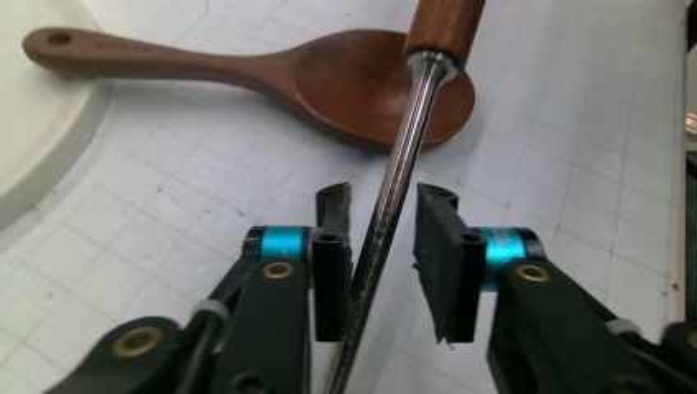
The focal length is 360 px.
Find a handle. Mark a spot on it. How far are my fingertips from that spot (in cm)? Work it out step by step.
Where the fingertips would meet: pixel (379, 220), depth ≈ 11.4 cm
Handle: pixel (446, 18), depth ≈ 10.6 cm
Forward = object depth - fingertip depth = 10.6 - 11.4 = -0.8 cm
Right of the fingertips ≈ 2.0 cm
Down from the fingertips ≈ -6.1 cm
Distance = √(forward² + right² + down²) = √((-0.8)² + 2.0² + (-6.1)²) = 6.5 cm
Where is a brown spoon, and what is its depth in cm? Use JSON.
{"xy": [337, 77], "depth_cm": 17.8}
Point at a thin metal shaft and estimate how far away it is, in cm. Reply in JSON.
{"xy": [431, 66], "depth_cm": 11.0}
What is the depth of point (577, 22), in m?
0.233
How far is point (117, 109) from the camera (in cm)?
17.8
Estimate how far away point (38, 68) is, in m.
0.175
